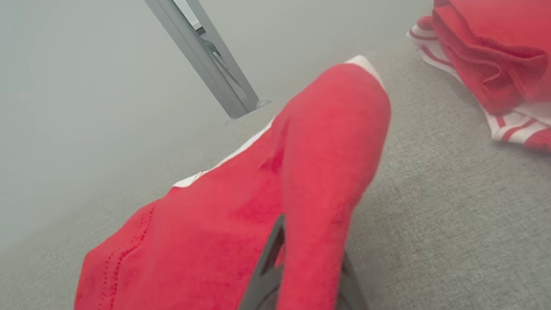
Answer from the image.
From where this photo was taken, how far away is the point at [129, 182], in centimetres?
I'd say 41.0 cm.

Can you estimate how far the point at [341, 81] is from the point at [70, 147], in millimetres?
approx 767 mm

